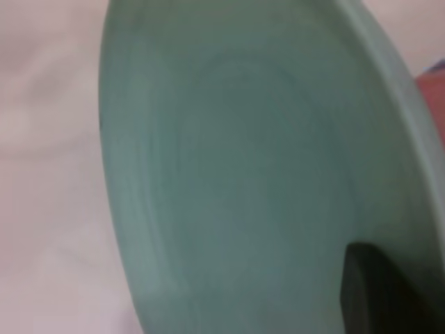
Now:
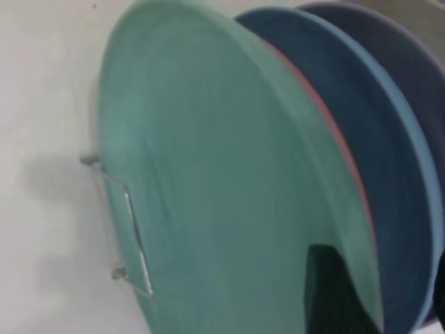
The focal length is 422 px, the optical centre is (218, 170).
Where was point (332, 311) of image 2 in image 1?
on the gripper
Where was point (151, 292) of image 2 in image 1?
out of view
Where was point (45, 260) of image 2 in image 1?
out of view
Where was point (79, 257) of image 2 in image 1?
out of view
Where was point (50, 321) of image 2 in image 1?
out of view
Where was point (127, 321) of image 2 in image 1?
out of view
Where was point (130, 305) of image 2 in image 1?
out of view
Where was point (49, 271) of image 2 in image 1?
out of view
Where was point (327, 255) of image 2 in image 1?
on the gripper
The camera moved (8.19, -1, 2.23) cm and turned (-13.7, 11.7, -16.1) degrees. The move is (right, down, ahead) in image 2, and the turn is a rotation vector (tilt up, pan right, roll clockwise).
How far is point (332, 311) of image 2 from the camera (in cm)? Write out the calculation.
Match in image 1: it moves with the camera, so can't triangulate
Estimated depth ≈ 8.9 cm
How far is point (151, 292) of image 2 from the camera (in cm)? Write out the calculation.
Match in image 1: out of view, so can't triangulate
Estimated depth ≈ 30.4 cm
